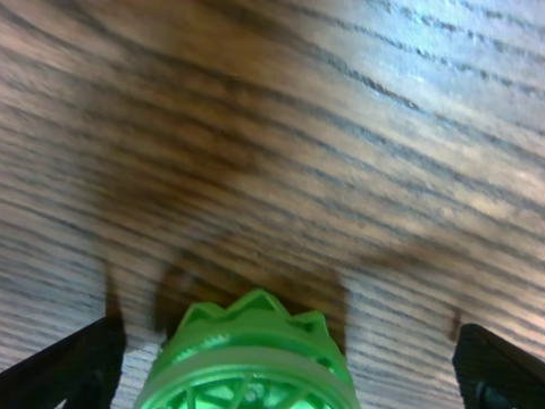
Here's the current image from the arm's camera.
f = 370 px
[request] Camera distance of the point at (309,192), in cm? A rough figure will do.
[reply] 8 cm
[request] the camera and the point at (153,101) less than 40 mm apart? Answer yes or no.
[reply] no
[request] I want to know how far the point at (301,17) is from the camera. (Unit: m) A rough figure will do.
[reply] 0.07 m
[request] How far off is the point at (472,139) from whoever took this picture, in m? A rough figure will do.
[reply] 0.08 m
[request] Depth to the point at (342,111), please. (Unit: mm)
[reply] 76 mm
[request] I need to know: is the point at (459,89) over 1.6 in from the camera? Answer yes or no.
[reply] yes
